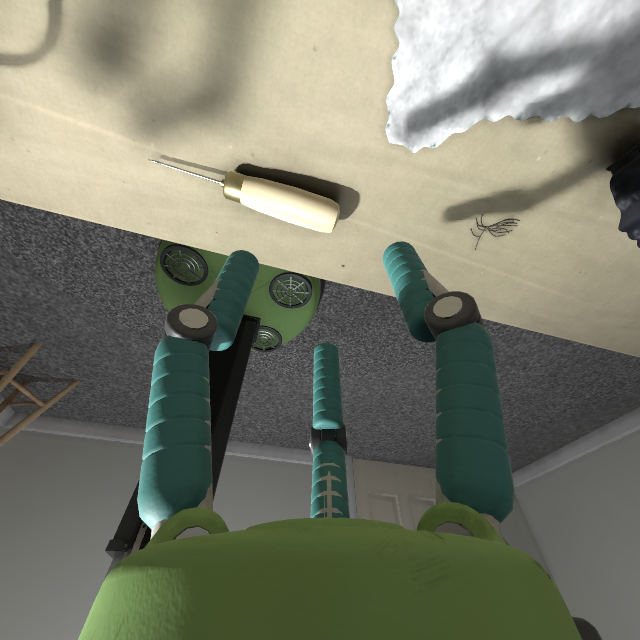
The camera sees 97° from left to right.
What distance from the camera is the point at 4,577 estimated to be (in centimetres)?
136.0

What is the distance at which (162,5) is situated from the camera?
6.00 inches

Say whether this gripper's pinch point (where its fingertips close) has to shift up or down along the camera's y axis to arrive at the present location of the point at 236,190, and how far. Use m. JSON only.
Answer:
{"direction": "up", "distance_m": 0.084}

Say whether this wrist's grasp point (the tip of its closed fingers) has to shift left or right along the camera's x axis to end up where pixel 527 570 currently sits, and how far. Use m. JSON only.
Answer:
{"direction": "right", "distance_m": 0.026}

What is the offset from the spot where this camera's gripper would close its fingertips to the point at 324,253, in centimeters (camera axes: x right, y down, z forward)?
(0.3, -5.3, 12.0)

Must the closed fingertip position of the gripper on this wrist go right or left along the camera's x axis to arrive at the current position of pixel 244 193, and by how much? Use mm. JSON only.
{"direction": "left", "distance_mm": 54}

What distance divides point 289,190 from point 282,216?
0.71 inches

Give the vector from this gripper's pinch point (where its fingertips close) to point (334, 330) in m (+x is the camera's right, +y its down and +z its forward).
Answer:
(0.068, 0.056, 1.220)

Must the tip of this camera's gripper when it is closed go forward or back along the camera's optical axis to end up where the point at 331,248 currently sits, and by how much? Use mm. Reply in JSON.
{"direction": "forward", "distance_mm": 117}

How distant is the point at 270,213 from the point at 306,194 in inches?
1.15

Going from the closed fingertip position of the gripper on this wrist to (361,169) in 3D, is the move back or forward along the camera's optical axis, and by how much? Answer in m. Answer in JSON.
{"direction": "forward", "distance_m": 0.076}

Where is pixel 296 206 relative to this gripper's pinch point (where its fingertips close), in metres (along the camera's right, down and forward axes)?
(-0.018, -0.074, 0.069)

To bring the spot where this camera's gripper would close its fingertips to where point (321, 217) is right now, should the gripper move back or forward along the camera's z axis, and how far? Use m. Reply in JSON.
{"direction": "forward", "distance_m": 0.073}

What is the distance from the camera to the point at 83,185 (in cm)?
21.3

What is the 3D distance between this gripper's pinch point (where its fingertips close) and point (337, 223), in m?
0.126

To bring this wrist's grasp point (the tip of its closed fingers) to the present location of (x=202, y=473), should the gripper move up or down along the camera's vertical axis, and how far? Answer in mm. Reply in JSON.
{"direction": "down", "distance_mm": 37}

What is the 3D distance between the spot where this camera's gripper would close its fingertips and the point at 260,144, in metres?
0.139

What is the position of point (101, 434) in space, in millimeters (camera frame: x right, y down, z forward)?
(-1460, 765, 1893)

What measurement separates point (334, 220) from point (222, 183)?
8.4 cm

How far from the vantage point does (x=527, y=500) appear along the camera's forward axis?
2345 mm
